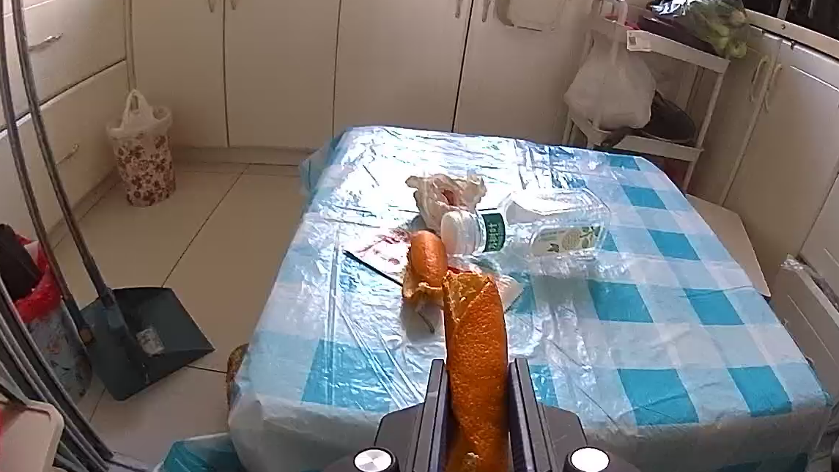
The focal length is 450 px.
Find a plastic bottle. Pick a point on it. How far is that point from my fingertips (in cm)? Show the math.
Where the fingertips would meet: pixel (471, 377), depth ≈ 13.1 cm
Plastic bottle: pixel (563, 222), depth ≈ 41.1 cm
Ahead = object depth - fingertip depth = 41.1 - 13.1 = 28.0 cm
Right of the fingertips ≈ 8.5 cm
Down from the fingertips ≈ -6.9 cm
Distance = sqrt(ahead^2 + right^2 + down^2) = sqrt(28.0^2 + 8.5^2 + (-6.9)^2) = 30.1 cm
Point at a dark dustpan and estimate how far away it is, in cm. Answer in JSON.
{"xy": [140, 314], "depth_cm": 76.8}
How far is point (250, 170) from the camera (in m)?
1.339
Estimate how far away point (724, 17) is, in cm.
86.7
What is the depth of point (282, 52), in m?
1.147
